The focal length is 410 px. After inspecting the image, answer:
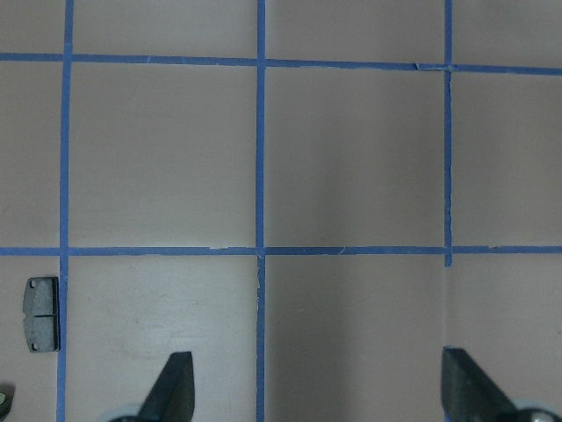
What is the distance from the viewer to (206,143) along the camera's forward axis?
0.512 meters

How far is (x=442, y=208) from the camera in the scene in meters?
0.529

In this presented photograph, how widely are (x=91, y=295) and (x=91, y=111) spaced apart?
227 mm

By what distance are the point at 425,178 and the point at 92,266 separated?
0.433 m

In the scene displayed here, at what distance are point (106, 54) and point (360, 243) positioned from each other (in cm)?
39.7

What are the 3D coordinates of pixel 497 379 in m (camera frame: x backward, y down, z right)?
(-0.528, 0.217, 0.278)

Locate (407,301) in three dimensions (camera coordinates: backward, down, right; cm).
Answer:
(-52.3, 11.5, 16.0)

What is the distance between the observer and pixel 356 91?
52.6 centimetres

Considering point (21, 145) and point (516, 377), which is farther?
point (516, 377)

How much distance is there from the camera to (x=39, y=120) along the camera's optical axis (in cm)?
49.9

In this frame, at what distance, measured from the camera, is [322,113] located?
0.523 m

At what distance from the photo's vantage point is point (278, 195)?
0.516m

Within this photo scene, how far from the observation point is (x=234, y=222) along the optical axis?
0.511 m

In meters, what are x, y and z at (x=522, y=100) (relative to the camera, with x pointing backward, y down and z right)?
(-0.540, -0.149, 0.318)

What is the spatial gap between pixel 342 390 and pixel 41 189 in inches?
17.63

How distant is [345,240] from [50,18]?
0.460 m

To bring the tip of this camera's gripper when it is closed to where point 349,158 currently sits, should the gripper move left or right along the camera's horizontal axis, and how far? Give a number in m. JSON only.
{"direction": "right", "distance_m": 0.072}

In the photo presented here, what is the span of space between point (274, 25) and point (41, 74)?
295 mm

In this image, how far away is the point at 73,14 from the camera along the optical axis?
505mm

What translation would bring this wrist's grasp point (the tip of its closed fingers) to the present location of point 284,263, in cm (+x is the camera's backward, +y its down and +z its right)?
(-35.4, 0.6, -1.0)

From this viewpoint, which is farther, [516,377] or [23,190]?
[516,377]

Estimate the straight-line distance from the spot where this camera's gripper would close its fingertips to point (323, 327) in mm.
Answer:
367

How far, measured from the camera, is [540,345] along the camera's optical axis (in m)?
0.533

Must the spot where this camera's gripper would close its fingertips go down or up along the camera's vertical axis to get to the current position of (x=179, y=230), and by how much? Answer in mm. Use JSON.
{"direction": "up", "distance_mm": 35}
